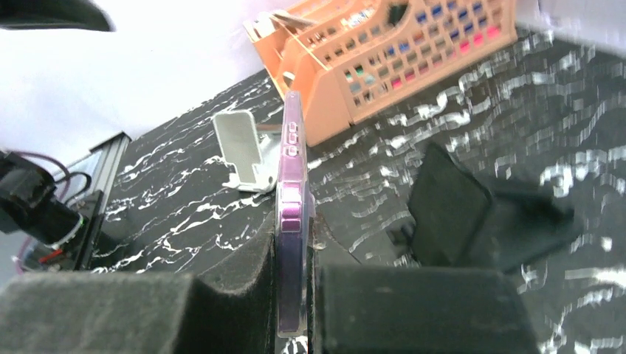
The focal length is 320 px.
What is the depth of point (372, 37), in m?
0.46
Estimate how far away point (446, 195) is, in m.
0.21
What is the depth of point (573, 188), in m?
0.27
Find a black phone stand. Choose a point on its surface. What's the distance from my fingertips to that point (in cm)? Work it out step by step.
Where the fingertips would meet: pixel (296, 218), depth ≈ 14.9 cm
Black phone stand: pixel (461, 212), depth ≈ 20.2 cm
Ahead = object depth - fingertip depth = 20.2 - 14.9 = 5.3 cm
Right of the fingertips ≈ 10.2 cm
Down from the fingertips ≈ 0.3 cm
Total distance = √(ahead² + right² + down²) = √(5.3² + 10.2² + 0.3²) = 11.5 cm
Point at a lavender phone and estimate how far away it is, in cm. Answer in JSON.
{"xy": [294, 200], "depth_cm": 10.5}
